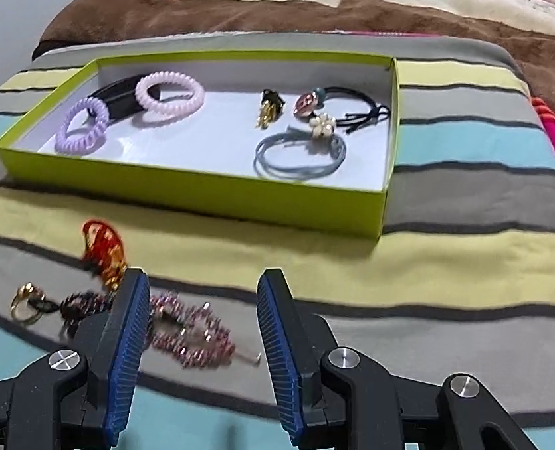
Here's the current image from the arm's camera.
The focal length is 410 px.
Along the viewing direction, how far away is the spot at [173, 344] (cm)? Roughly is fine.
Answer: Its depth is about 17 cm.
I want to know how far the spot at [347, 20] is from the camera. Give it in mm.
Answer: The depth is 571 mm.
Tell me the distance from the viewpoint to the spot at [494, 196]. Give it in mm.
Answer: About 213 mm from the camera.
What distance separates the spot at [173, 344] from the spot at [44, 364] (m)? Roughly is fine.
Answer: That's roughly 0.10 m.
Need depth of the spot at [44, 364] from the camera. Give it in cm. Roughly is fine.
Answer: The spot at [44, 364] sits about 7 cm away.
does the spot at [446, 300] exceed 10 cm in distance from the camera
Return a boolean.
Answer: True
